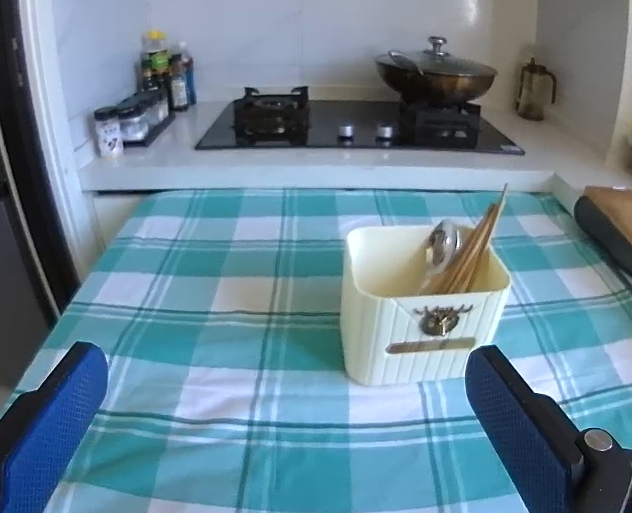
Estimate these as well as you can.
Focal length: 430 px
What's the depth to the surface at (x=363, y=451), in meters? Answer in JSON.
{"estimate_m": 0.373}
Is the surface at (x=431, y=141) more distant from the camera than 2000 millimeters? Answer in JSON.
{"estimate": false}
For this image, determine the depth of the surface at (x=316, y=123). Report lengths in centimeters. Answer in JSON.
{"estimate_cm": 103.1}
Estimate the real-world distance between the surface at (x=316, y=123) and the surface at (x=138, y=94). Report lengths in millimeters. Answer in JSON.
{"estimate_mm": 474}
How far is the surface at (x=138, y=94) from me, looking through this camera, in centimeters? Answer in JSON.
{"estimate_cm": 98.6}
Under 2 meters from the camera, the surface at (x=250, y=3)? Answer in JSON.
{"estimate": true}
